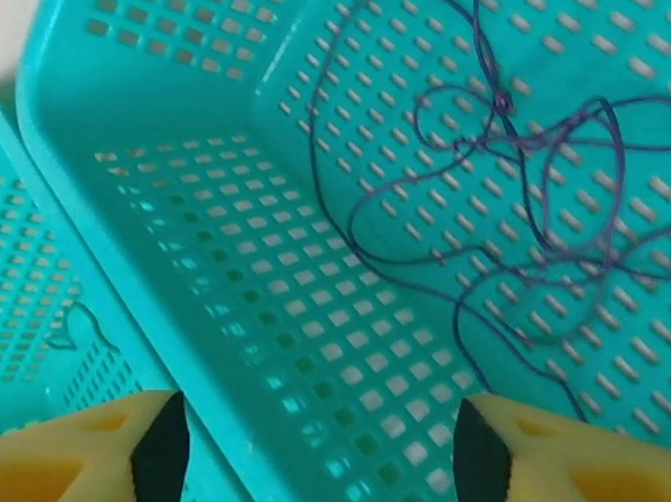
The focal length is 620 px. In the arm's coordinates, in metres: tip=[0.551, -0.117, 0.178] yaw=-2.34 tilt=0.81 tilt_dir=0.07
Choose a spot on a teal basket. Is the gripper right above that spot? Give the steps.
Teal basket: at (176, 218)
Spot straight below the gripper: (593, 311)
Gap right in the image: about -0.130 m
Gap up in the image: about 0.033 m
Image right, in the arm's axes = (cos(yaw), sin(yaw)) = (cos(-2.34), sin(-2.34)) = (-0.696, -0.718)
Image up, in the arm's axes = (-sin(yaw), cos(yaw)) = (0.718, -0.696)
Move = gap right * image right + gap up * image up = -0.130 * (-0.696, -0.718) + 0.033 * (0.718, -0.696) = (0.114, 0.070) m
New position = tip + move = (0.551, -0.117) + (0.114, 0.070) = (0.665, -0.047) m
Distance to move = sqrt(0.114^2 + 0.070^2) = 0.134 m
Lined up (within 0.02 m)? 0.134 >= 0.02, so no
